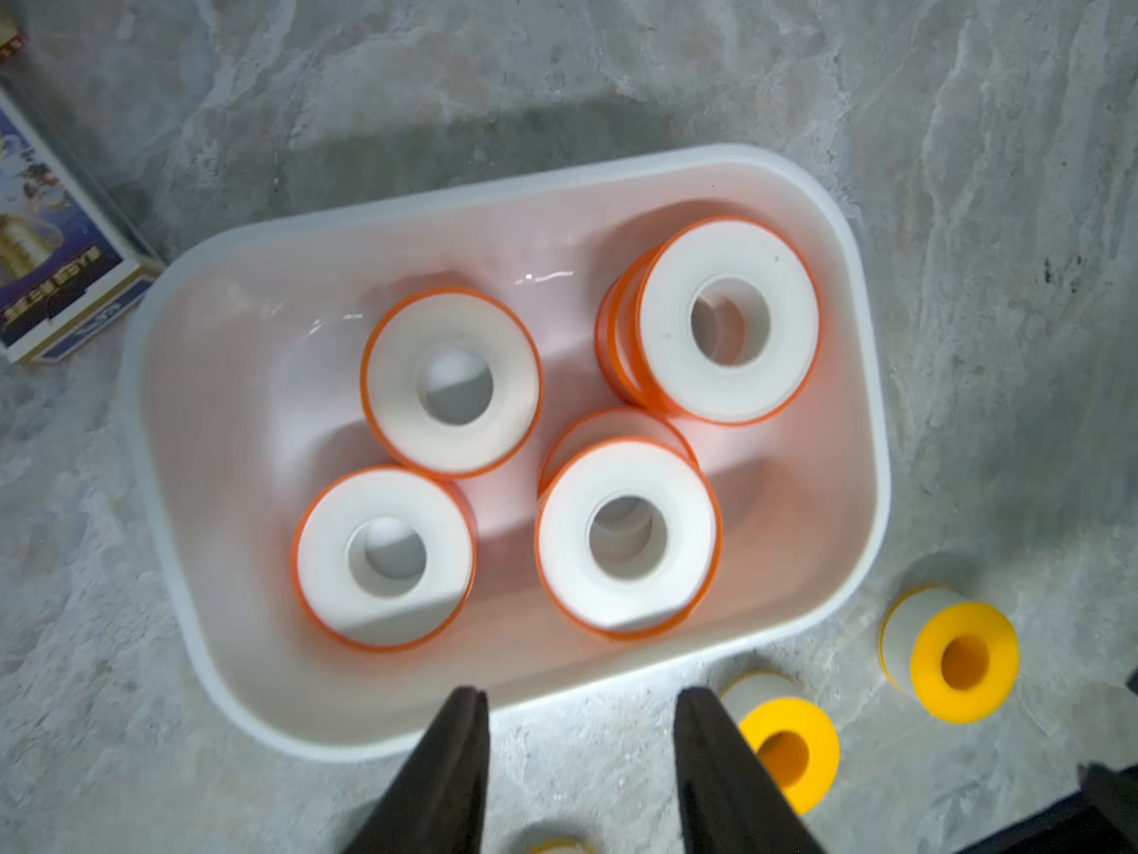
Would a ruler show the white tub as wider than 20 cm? No.
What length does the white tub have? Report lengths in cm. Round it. Approximately 25 cm.
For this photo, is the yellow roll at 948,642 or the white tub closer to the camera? The white tub.
